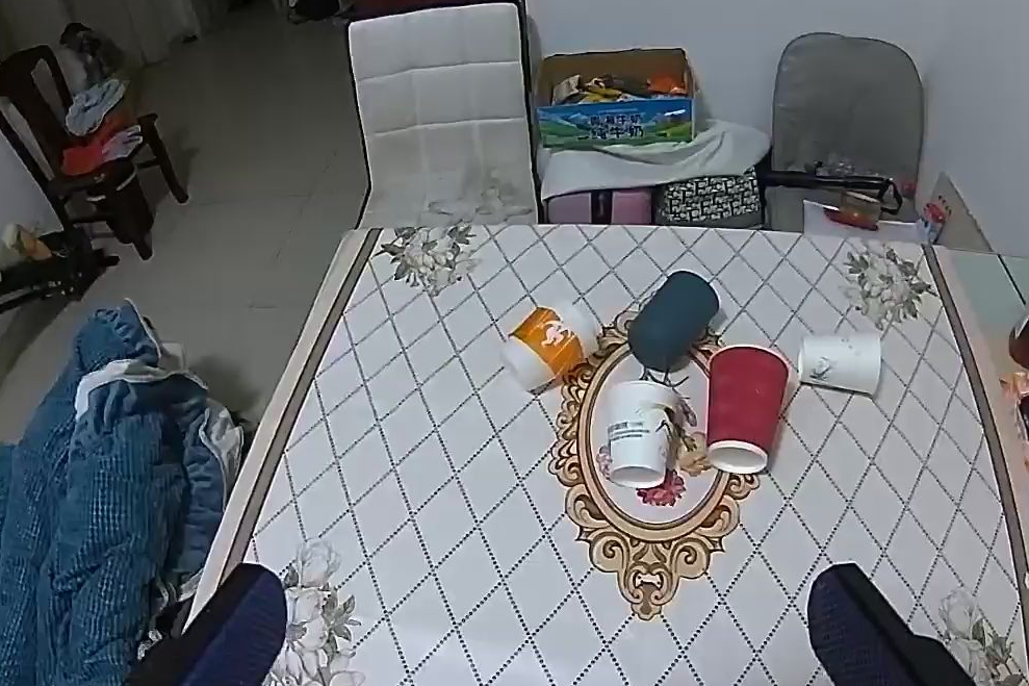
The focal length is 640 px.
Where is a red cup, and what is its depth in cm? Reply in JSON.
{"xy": [745, 405], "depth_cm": 61.9}
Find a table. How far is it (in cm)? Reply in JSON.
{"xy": [436, 611], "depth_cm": 57.3}
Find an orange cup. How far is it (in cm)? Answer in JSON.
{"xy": [550, 343], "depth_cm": 68.4}
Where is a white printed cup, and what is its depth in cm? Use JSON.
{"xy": [641, 431], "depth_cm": 62.1}
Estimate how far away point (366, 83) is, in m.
1.351
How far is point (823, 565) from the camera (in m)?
0.576
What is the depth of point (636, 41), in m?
1.377
